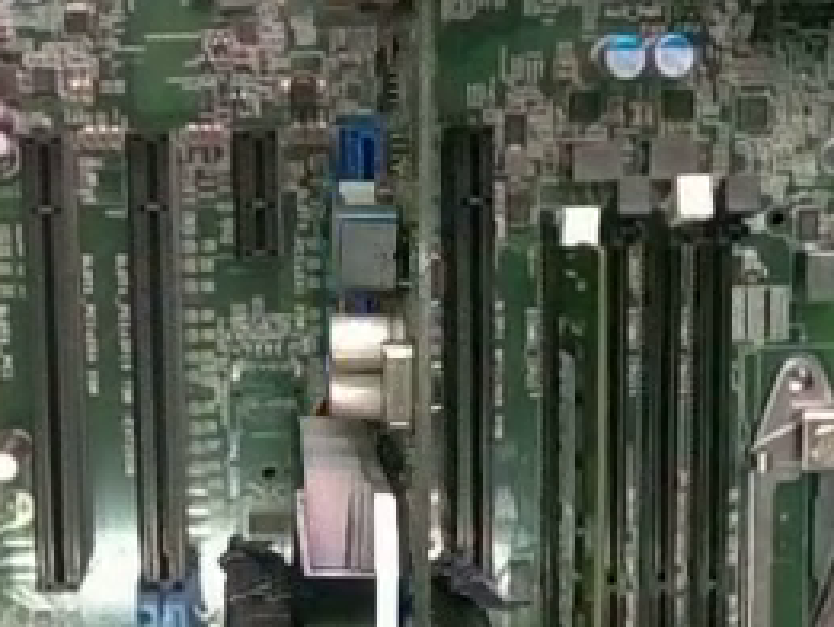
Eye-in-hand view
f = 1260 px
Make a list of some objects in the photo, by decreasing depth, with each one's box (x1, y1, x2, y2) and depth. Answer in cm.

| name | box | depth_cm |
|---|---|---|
| black PCIe slot | [22, 134, 93, 592] | 24.9 |
| black PCIe slot | [125, 134, 189, 585] | 24.8 |
| black PCIe slot | [441, 125, 495, 569] | 24.0 |
| black RAM slot | [230, 128, 281, 259] | 23.9 |
| blue silver capacitor | [594, 32, 649, 83] | 23.8 |
| blue silver capacitor | [652, 32, 700, 80] | 23.8 |

